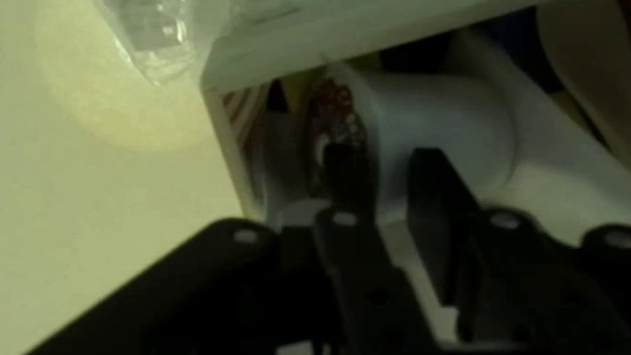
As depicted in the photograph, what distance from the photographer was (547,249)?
0.406 feet

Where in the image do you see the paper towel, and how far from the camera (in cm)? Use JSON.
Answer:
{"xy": [589, 185], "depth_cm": 17.5}

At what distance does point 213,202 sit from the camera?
24.5 cm

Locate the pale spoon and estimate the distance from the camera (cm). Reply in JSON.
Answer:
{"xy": [593, 51], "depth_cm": 22.3}

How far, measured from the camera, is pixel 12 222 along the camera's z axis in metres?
0.241

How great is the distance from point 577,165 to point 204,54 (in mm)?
109

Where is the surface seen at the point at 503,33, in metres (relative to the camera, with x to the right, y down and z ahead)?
(0.059, -0.046, 0.220)

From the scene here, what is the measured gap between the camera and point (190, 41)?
205 mm

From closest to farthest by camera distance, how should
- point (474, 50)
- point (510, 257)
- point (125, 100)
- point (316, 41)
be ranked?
point (510, 257) < point (316, 41) < point (474, 50) < point (125, 100)

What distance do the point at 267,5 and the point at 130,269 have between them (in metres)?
0.112

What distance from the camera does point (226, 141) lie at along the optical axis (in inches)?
6.70

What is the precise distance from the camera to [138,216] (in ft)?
0.802

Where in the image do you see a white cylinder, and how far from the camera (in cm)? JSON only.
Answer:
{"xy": [447, 122], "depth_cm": 17.3}

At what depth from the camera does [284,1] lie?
0.682 feet

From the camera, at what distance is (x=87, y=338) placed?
94mm

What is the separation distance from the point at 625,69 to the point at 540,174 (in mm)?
69

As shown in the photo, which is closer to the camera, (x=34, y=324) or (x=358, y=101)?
(x=358, y=101)

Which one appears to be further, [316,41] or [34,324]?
[34,324]

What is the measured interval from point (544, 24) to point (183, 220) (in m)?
0.138

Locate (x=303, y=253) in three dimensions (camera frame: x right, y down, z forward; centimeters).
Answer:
(-0.2, 1.4, 12.7)
